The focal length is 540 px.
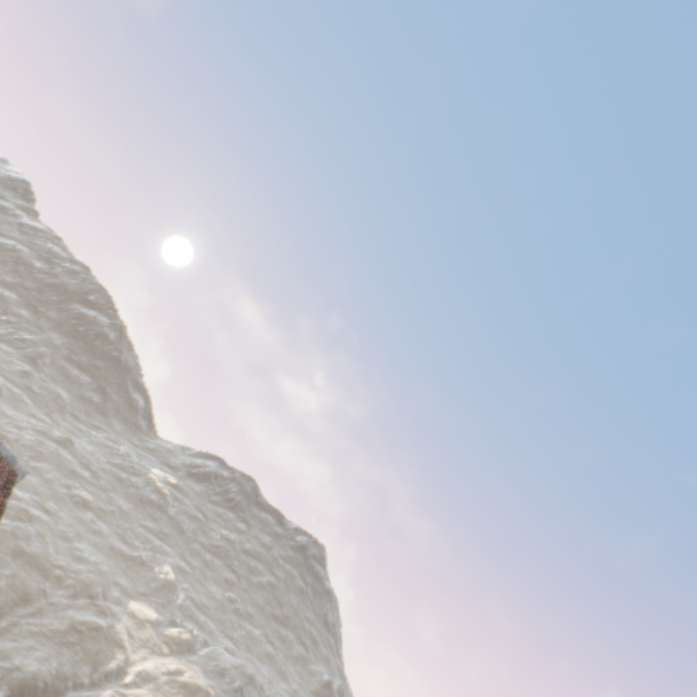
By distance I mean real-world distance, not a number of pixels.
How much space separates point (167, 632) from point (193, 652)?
3906mm

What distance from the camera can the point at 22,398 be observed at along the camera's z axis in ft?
252

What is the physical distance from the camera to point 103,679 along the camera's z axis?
4002cm

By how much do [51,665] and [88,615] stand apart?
8282mm

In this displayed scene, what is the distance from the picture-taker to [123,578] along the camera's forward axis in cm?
5685

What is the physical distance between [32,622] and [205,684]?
773 inches

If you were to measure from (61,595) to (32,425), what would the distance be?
32.3 meters

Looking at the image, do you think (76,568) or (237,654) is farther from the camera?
(237,654)

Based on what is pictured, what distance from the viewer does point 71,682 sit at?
3688 centimetres

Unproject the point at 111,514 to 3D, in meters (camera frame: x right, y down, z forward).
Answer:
(-29.38, 21.11, 67.65)

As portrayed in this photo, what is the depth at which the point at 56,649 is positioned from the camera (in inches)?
1499

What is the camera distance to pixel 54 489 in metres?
60.1

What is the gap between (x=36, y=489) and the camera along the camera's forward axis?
5661 cm

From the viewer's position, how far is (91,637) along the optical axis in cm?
4190

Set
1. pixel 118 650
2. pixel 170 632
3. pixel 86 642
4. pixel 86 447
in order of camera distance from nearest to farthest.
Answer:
pixel 86 642
pixel 118 650
pixel 170 632
pixel 86 447

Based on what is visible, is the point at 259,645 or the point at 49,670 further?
the point at 259,645

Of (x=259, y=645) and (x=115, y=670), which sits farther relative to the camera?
(x=259, y=645)

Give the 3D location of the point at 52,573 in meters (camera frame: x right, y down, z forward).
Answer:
(-24.95, 19.32, 45.90)

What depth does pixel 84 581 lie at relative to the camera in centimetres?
4850

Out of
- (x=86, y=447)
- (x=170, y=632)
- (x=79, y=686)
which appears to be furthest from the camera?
(x=86, y=447)

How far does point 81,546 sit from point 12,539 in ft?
34.6

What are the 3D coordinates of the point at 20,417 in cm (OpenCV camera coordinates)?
(-4144, 919, 7063)

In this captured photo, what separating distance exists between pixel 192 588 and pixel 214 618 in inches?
191
